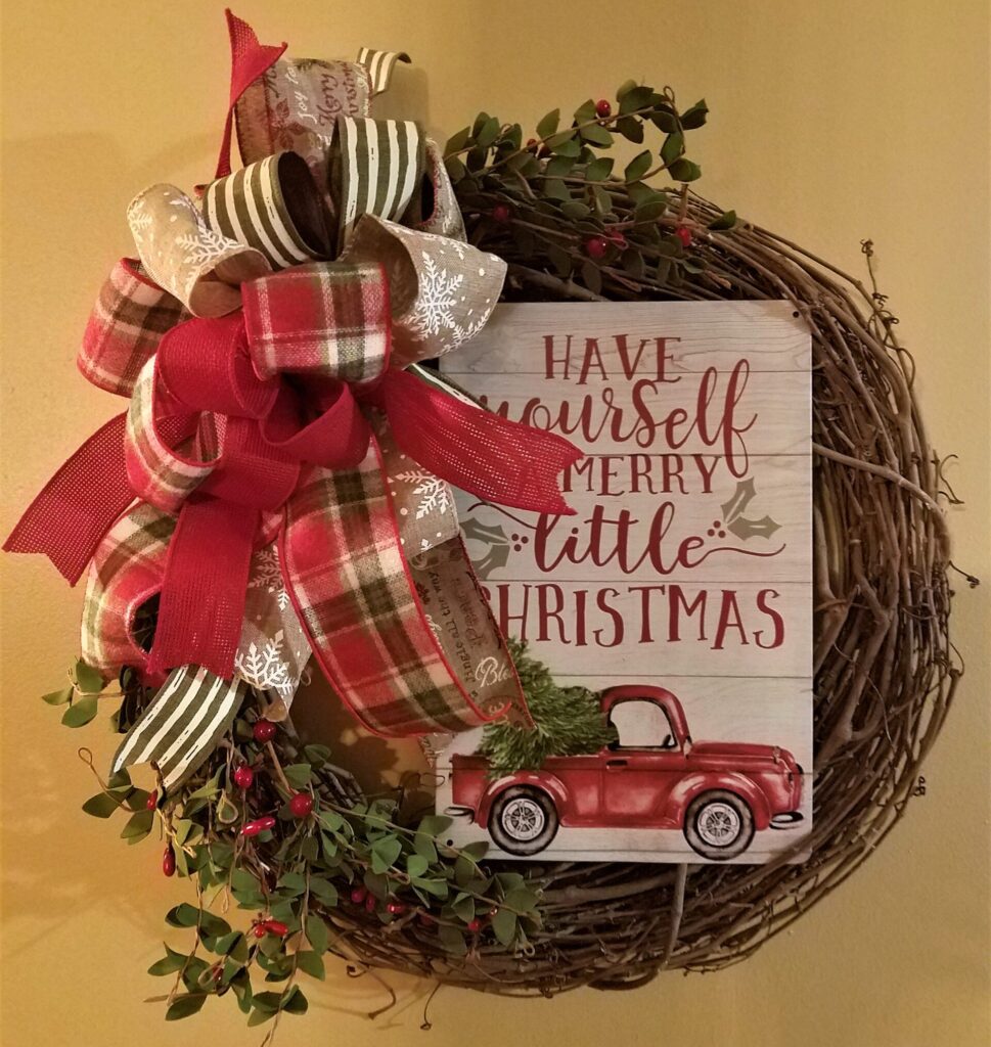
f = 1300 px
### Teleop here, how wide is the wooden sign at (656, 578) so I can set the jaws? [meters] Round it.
Around 0.19 m.

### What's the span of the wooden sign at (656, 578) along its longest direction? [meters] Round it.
Around 0.31 m.

